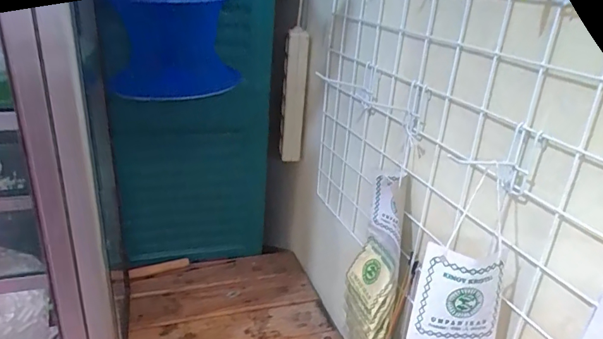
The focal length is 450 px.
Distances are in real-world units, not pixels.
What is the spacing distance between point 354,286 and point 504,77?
1.243 feet

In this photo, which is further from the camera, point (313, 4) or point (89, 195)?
point (313, 4)

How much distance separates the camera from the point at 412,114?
593mm

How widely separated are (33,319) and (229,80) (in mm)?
467

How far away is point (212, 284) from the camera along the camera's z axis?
0.95 meters

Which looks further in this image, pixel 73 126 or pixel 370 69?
pixel 370 69

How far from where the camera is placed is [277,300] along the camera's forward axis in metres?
0.92

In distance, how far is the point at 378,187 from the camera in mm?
653

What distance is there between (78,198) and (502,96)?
502 mm

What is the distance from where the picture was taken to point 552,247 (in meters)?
0.43

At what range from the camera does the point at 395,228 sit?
0.66 metres

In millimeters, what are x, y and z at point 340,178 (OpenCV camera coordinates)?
(73, 17, 853)

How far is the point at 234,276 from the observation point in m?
0.98

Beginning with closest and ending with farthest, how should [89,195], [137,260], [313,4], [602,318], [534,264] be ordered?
[602,318] < [534,264] < [89,195] < [313,4] < [137,260]

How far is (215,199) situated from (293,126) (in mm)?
242

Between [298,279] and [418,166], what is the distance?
18.91 inches

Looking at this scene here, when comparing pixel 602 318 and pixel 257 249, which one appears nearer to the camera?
pixel 602 318

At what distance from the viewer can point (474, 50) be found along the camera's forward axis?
19.30 inches

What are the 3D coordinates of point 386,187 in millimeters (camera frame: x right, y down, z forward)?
(120, 25, 641)

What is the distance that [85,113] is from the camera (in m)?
0.56

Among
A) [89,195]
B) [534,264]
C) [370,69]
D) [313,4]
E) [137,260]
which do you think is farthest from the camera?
[137,260]

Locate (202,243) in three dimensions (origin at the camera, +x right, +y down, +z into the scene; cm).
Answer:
(-22.1, 16.6, 101.6)

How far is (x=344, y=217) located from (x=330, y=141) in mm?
151
